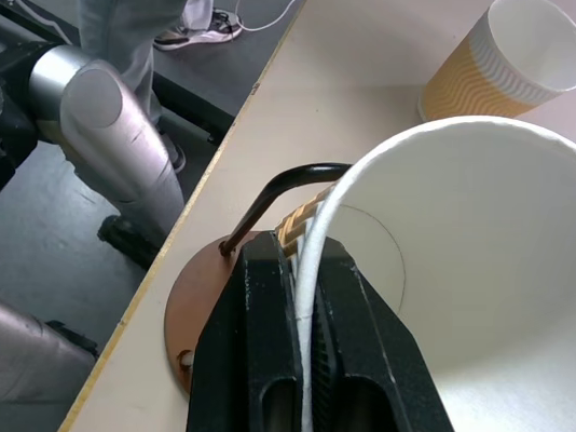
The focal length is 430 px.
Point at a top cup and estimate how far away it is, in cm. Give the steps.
Location: (521, 56)
Edges: (463, 40), (540, 103)
Size in pixels = sqrt((540 - 463)^2 + (103 - 40)^2) = 99 px
Physical size: about 6.2 cm
Depth = focal length * physical size / size in pixels = 430 * 6.2 / 99 = 26.9 cm
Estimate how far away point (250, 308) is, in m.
0.064
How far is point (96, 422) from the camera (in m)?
0.214
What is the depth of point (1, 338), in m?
0.374
